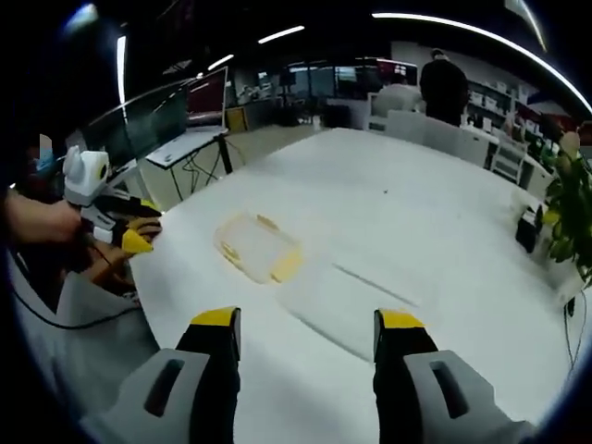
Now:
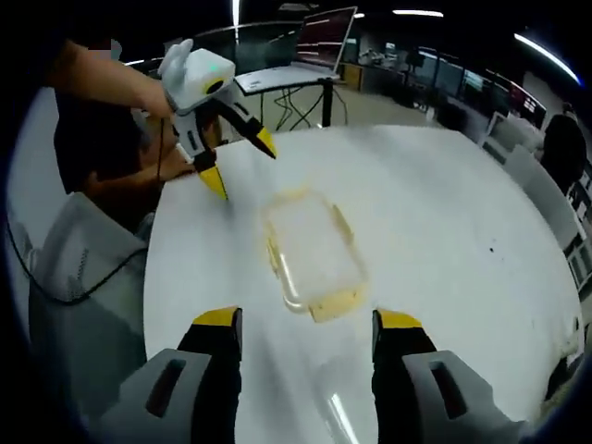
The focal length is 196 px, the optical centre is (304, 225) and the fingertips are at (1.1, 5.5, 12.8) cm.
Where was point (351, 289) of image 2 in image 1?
[289, 256]
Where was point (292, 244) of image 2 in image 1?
[241, 249]
